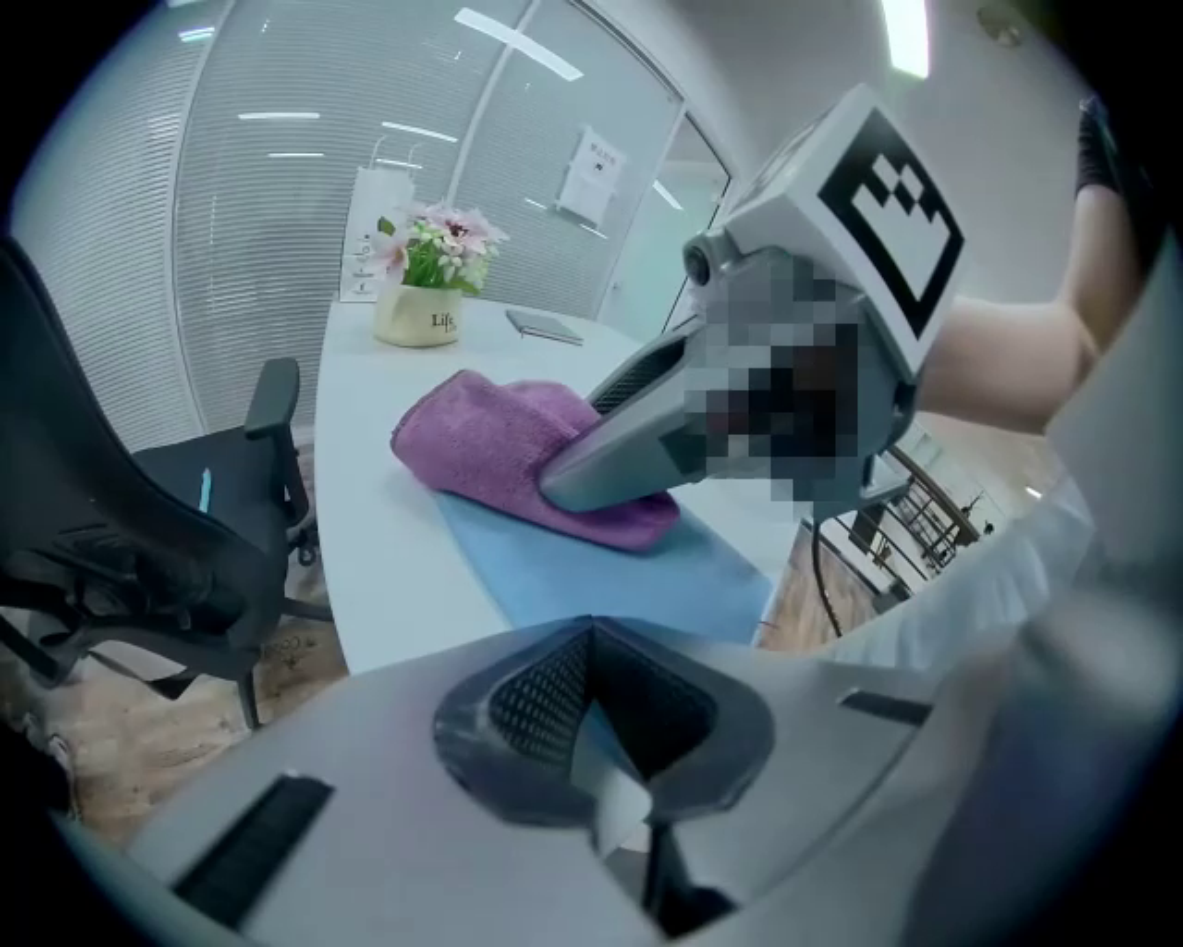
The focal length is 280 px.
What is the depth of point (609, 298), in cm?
187.7
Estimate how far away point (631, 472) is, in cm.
11.6
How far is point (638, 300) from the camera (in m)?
2.033
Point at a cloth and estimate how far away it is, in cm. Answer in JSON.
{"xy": [503, 444], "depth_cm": 13.1}
